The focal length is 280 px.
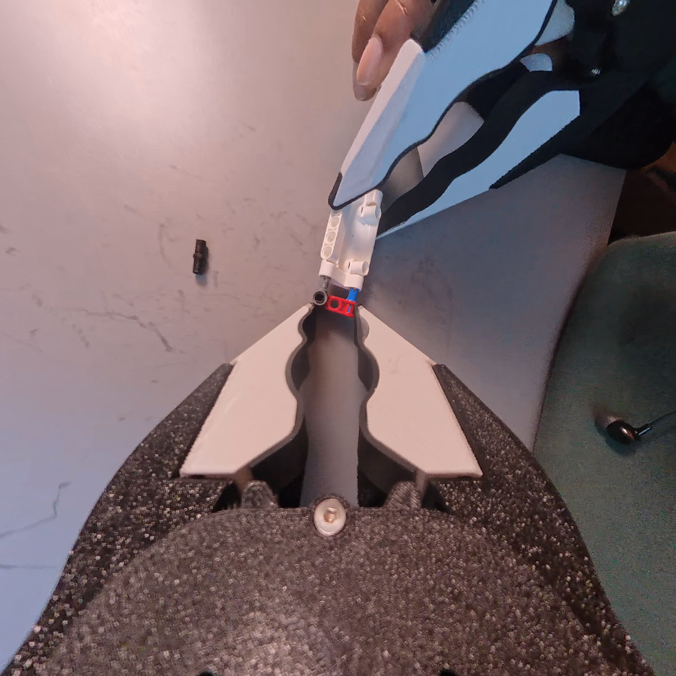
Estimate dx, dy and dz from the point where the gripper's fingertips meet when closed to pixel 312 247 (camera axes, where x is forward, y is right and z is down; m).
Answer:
(0.003, -0.014, -0.035)

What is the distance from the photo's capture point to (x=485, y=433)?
73mm

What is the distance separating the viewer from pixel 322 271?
0.14 metres

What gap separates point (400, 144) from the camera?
0.378ft

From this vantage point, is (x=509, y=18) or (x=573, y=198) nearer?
(x=509, y=18)

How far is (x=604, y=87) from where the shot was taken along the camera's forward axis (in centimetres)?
11.5

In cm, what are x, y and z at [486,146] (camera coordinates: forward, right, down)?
(13.0, 6.8, -8.7)

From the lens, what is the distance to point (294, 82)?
0.15m

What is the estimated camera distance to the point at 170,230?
0.13 meters

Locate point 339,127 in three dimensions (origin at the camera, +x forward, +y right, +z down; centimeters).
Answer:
(16.3, 0.1, -12.1)

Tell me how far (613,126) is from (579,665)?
32.0 cm

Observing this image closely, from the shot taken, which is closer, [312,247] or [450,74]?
[450,74]

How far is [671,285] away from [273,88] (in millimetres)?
268

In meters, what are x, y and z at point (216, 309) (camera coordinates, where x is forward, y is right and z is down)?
(0.139, -0.060, -0.014)

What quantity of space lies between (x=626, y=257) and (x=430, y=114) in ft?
0.68

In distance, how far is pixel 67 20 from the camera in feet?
0.40

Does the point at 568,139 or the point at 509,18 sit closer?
the point at 509,18

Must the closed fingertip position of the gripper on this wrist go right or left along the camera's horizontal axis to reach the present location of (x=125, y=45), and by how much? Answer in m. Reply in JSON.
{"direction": "left", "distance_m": 0.097}

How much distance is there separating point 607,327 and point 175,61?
0.30 m

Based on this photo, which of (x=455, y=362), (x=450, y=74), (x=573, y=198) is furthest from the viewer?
(x=573, y=198)

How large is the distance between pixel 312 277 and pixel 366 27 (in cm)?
10.4

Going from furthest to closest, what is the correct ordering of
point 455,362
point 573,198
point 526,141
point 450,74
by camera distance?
point 573,198
point 455,362
point 526,141
point 450,74

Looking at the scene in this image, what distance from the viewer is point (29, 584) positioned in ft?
0.37

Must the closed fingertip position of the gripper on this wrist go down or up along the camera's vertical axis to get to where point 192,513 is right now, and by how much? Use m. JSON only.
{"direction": "down", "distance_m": 0.049}

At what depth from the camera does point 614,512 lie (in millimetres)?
166

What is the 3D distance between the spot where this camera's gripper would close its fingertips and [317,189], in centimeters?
7.0

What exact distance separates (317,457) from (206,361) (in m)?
0.08
